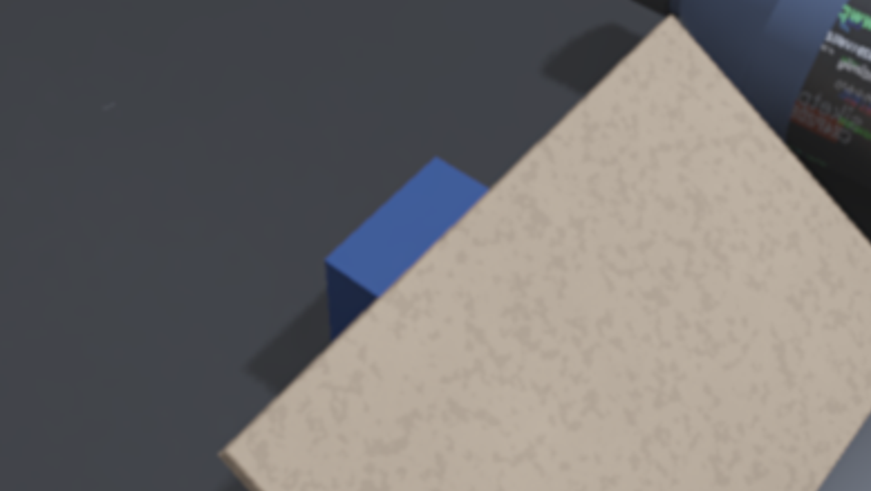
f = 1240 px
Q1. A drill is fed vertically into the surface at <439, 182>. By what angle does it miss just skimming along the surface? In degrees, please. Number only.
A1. 90

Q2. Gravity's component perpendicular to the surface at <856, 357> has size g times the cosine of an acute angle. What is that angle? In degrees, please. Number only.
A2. 31

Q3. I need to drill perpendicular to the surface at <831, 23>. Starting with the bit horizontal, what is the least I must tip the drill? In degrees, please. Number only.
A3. 46

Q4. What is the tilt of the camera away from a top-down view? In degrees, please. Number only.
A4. 38

